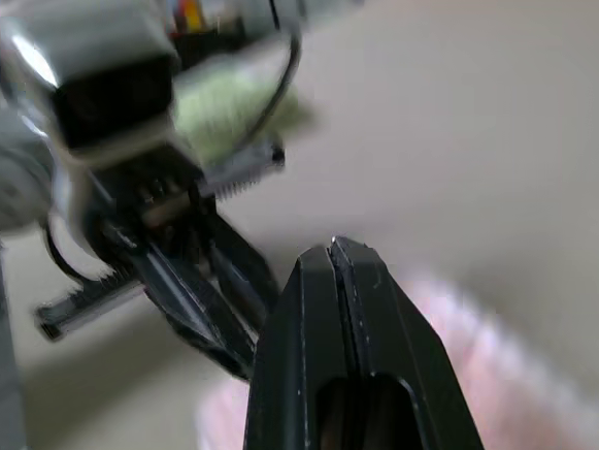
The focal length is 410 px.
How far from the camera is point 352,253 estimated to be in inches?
3.24

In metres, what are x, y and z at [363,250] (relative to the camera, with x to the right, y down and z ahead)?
(0.013, 0.005, 0.085)

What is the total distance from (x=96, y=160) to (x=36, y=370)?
193 mm

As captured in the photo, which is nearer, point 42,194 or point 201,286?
point 201,286

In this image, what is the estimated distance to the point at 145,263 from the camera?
0.467ft

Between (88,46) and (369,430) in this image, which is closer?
(369,430)

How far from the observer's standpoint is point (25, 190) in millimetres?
200

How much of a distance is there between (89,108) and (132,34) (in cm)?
2.6

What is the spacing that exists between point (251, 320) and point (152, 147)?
0.262 feet

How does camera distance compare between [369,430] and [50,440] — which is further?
[50,440]

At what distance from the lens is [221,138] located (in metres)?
0.413

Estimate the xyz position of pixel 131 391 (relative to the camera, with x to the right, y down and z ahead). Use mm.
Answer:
(-95, 94, 227)

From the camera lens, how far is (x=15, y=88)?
0.119m

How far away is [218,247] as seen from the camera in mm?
141

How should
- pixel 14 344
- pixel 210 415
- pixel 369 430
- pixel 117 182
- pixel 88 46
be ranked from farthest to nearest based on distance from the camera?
pixel 14 344
pixel 210 415
pixel 117 182
pixel 88 46
pixel 369 430

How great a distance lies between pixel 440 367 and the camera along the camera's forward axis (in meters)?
0.063

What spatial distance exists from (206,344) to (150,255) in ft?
0.144

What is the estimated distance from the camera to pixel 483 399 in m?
0.170

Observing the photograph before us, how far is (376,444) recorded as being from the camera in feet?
0.203

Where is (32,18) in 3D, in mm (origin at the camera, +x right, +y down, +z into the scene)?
(-71, -55, 107)

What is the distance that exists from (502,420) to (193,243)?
0.141m

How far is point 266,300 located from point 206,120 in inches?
12.44

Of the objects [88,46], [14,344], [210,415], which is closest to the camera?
[88,46]
